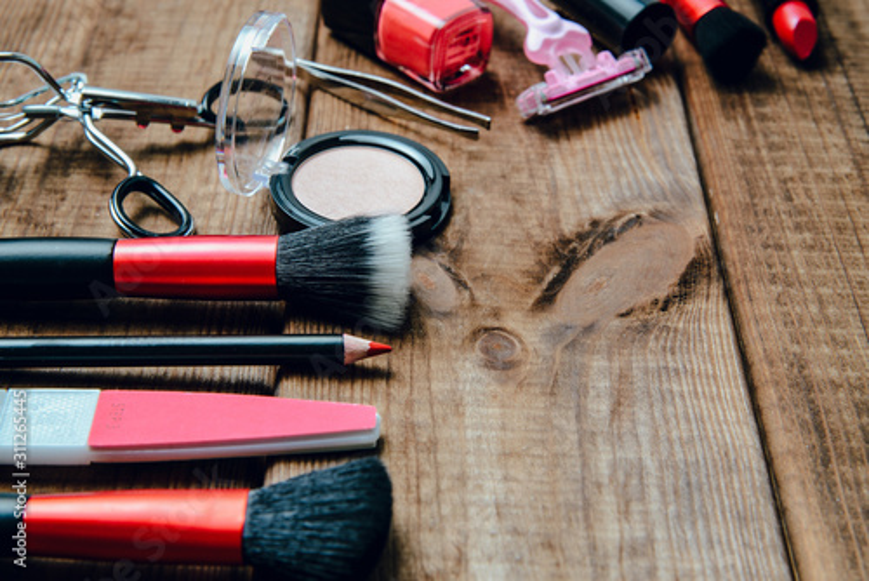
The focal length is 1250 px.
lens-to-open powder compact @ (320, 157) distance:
333 millimetres.
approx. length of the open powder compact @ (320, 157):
67 millimetres.
